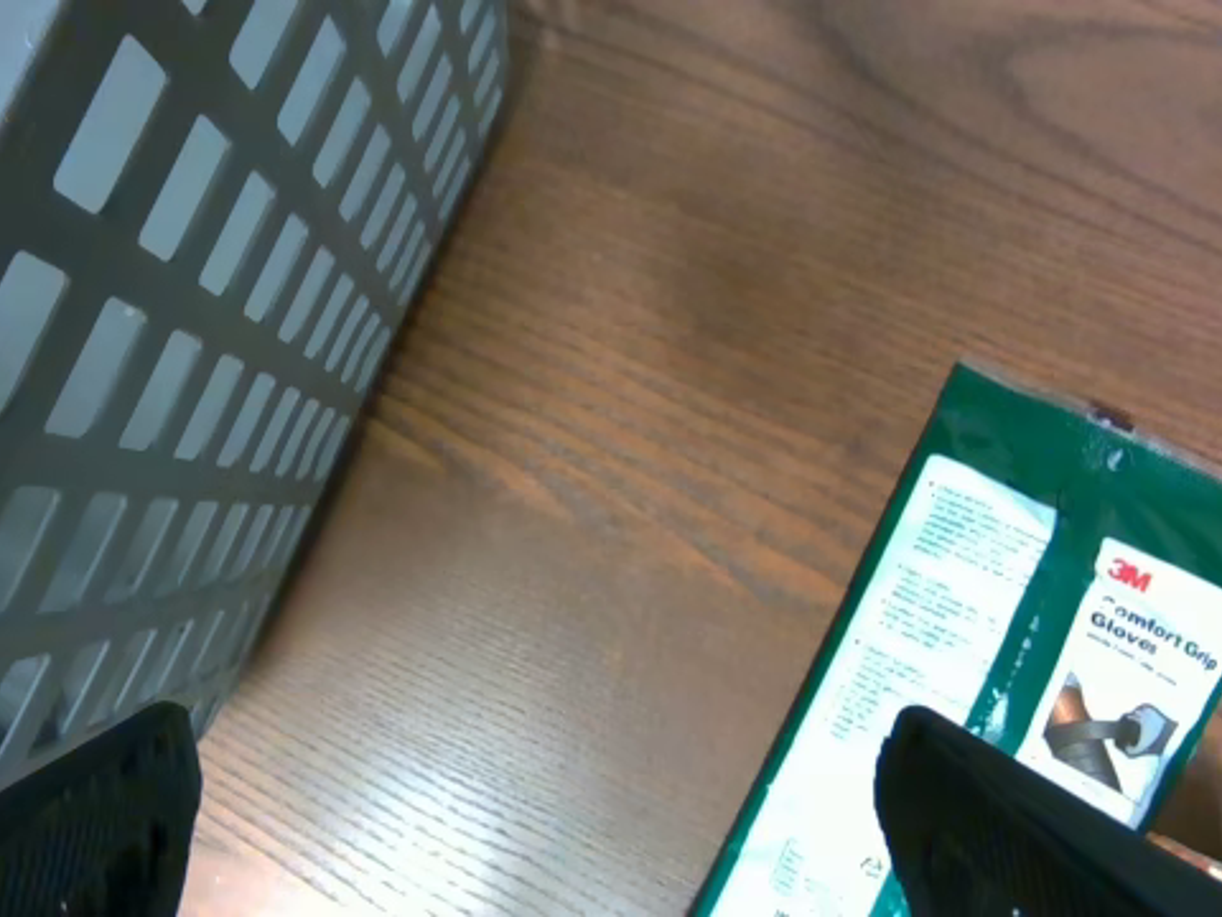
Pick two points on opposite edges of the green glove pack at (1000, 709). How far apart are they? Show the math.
Physical size ~ 13.4 cm
Edges: (831, 627), (1168, 790)
Size in pixels = sqrt((1168 - 831)**2 + (790 - 627)**2) = 374 px
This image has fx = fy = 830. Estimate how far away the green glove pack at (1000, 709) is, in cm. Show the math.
Depth = focal length * physical size / size in pixels = 830 * 13.4 / 374 = 29.7 cm
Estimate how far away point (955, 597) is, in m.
0.315
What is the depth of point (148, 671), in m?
0.225
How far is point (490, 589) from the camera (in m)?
0.344
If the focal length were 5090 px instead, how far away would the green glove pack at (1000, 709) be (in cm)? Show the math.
Depth = focal length * physical size / size in pixels = 5090 * 13.4 / 374 = 182.4 cm
